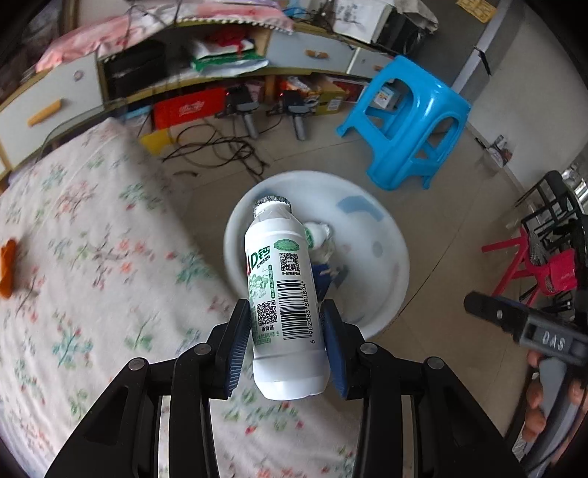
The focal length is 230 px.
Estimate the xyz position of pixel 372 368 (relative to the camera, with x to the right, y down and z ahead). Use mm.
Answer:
(27, 43, 64)

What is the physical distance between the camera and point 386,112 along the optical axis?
0.925 m

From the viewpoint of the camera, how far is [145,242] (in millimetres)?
153

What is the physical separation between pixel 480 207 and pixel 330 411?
159.7 cm

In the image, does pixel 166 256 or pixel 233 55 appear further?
pixel 233 55

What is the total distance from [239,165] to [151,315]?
60.1cm

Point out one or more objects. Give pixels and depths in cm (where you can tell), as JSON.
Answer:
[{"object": "floral tablecloth", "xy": [90, 257]}, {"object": "white plastic bin", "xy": [383, 235], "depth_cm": 24.9}, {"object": "blue plastic stool", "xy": [412, 120], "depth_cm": 60.0}, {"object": "white plastic drink bottle", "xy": [284, 294], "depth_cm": 10.5}]

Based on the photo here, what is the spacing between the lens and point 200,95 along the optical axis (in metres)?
0.620

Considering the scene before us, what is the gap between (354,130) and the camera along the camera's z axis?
972 millimetres

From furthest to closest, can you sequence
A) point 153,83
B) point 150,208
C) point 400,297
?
point 153,83, point 400,297, point 150,208

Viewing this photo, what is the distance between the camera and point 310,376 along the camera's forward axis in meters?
0.089

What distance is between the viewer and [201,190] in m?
0.572

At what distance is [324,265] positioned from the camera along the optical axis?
10.94 inches

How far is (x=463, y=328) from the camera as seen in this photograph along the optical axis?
60.3cm

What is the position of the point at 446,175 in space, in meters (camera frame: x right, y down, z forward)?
(0.923, -0.388, 1.109)

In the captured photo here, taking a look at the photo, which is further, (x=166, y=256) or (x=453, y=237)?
(x=453, y=237)

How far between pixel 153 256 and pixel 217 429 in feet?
0.439

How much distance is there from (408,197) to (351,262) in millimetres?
703
